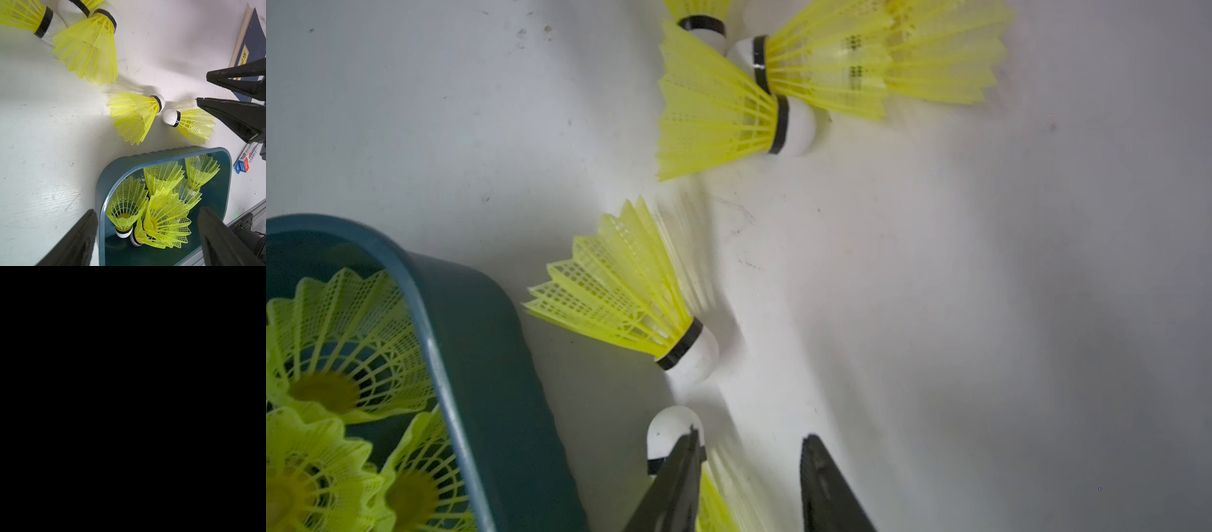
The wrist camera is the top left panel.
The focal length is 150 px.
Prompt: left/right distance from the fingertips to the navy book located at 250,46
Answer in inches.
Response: right 9.4 inches

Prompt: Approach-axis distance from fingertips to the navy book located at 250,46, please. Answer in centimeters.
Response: roughly 33.9 centimeters

